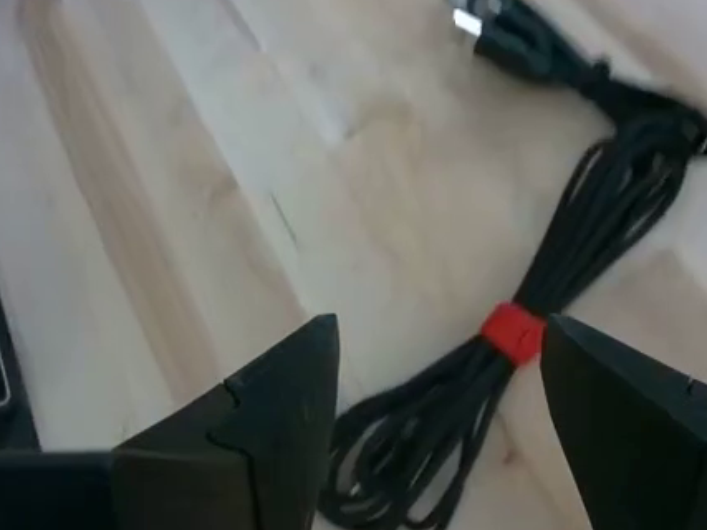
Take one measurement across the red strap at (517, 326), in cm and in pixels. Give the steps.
Physical size: about 1.6 cm
Edge pixels: (503, 352), (526, 312)
Apparent size = sqrt((526 - 503)^2 + (352 - 312)^2) = 46 px
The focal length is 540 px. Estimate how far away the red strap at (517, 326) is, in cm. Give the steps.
Depth = focal length * physical size / apparent size = 540 * 1.6 / 46 = 18.8 cm
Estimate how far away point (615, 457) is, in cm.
8.0
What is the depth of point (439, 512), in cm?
19.3
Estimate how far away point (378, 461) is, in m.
0.192
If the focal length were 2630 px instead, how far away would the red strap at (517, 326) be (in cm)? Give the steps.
Depth = focal length * physical size / apparent size = 2630 * 1.6 / 46 = 91.5 cm
